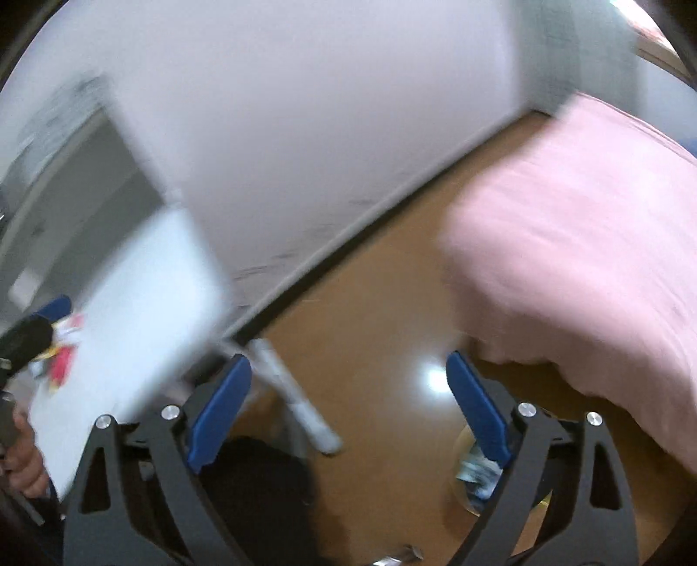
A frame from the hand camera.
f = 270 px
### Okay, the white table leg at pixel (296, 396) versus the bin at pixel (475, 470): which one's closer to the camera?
Should be the bin.

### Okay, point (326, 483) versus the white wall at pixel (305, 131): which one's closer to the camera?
Should be point (326, 483).

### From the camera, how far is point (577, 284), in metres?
The camera is 0.324 metres from point (577, 284).

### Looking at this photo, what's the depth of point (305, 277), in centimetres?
Looks like 106.1 centimetres.

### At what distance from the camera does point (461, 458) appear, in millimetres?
Around 546 millimetres.

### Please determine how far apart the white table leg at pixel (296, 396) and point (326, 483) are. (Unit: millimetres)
Just about 295 millimetres.

